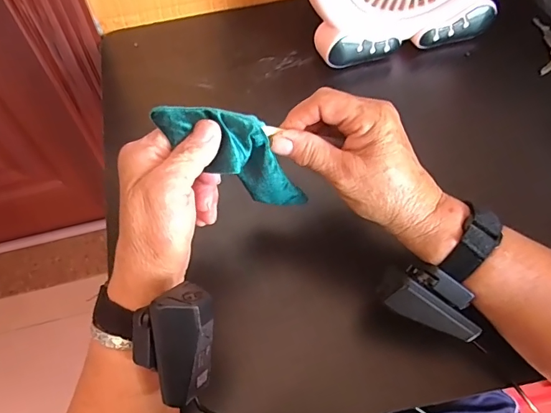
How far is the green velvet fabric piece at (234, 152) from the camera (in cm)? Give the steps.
Endpoints: (151, 110), (306, 202)
Physical span ≈ 13.1 cm
Span in pixels = √((306 − 151)² + (202 − 110)²) = 180 px
Focal length ≈ 420 px
Depth = focal length × physical span ÷ span in pixels = 420 × 13.1 ÷ 180 = 30.6 cm
